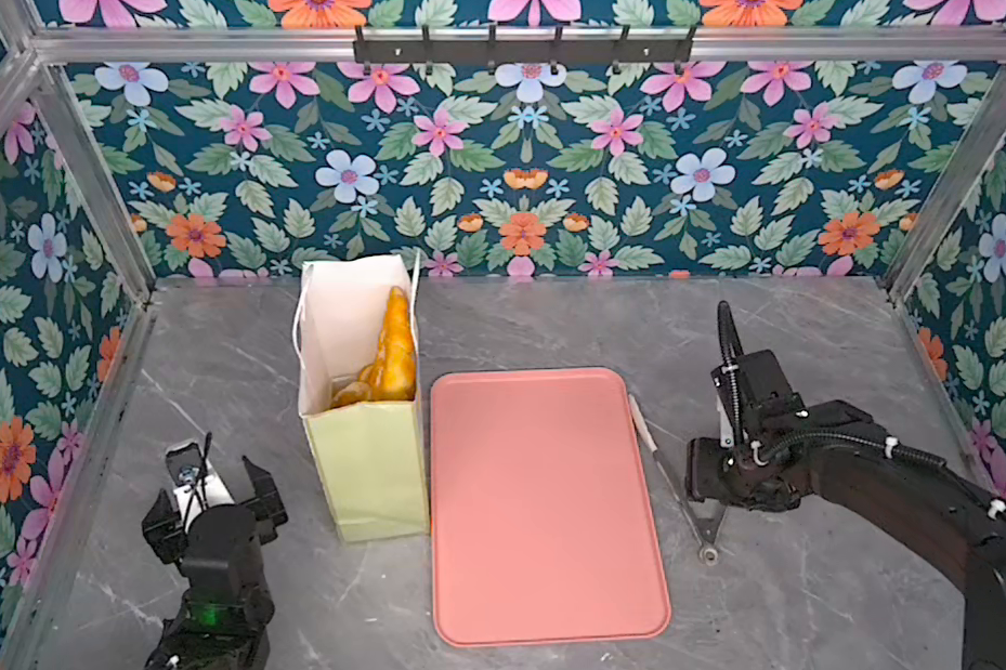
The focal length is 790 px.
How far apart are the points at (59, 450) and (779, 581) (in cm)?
93.8
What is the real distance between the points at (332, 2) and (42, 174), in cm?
44.3
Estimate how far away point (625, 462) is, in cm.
102.4
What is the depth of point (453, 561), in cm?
94.4
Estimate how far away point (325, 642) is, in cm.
89.7
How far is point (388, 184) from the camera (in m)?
1.136
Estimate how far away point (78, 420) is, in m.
1.109
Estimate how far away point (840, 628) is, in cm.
89.7
